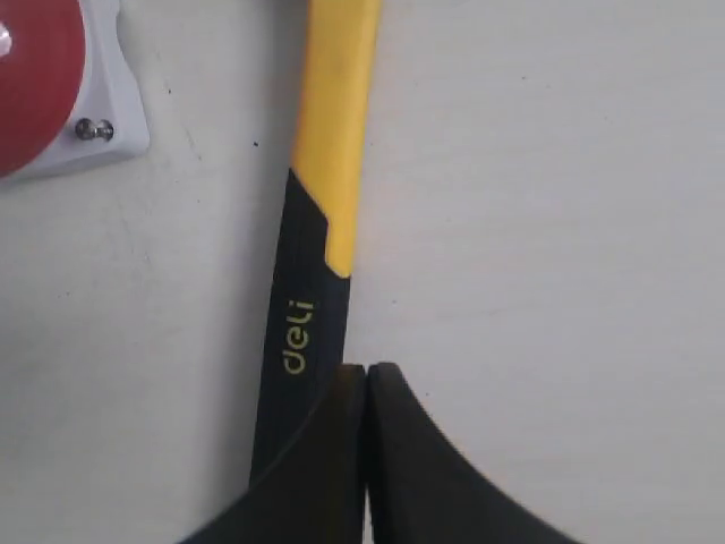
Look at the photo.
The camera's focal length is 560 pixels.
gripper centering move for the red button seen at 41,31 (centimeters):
10.3 to the left / 7.6 up
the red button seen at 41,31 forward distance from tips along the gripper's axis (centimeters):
9.4
